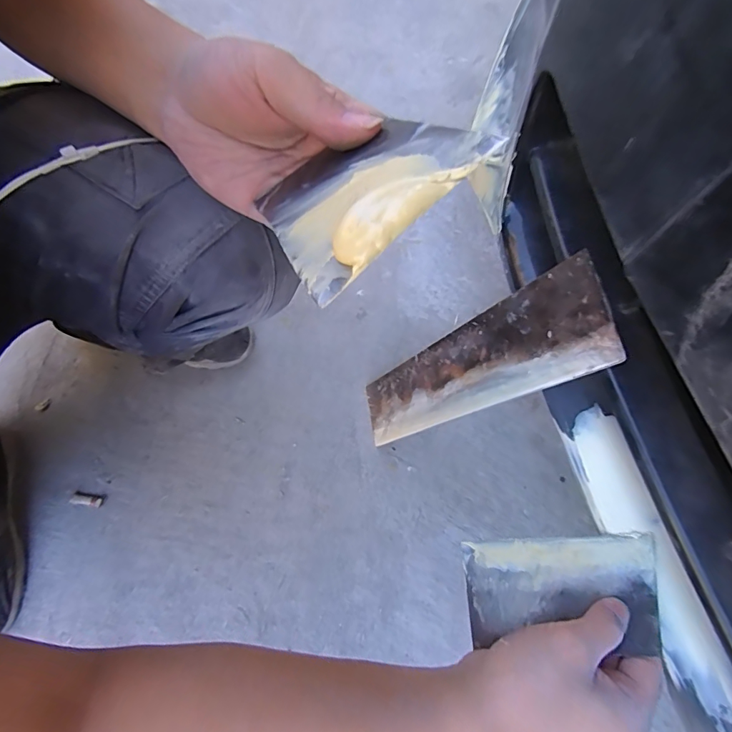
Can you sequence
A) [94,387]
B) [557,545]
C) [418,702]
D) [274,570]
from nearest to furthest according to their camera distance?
[418,702], [557,545], [274,570], [94,387]

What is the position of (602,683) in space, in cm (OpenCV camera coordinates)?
(14.2, 19.1, 26.4)

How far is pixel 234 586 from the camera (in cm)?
52.7

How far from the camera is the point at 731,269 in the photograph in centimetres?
19.4

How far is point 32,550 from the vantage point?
1.728 ft

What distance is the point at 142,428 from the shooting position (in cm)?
58.8

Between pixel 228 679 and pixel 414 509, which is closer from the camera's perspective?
pixel 228 679

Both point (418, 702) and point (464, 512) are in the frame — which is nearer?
point (418, 702)

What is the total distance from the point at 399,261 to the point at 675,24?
1.640ft

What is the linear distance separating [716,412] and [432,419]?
29.0 cm

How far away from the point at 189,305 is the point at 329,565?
402mm

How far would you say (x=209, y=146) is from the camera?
0.715 feet

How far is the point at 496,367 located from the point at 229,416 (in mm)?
380

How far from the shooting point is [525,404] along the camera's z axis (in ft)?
2.07

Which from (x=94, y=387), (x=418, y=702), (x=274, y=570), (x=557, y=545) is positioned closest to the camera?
(x=418, y=702)

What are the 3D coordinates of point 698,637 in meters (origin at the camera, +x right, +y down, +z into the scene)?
(0.228, 0.187, 0.303)

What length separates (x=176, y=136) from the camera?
0.725ft

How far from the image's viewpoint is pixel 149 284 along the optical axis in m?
0.26

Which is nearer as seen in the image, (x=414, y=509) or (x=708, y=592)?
(x=708, y=592)

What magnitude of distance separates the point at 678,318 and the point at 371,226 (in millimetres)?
190

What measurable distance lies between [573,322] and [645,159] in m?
0.13

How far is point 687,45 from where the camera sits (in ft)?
0.67

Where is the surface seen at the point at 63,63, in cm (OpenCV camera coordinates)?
(-20.1, -20.0, 27.0)
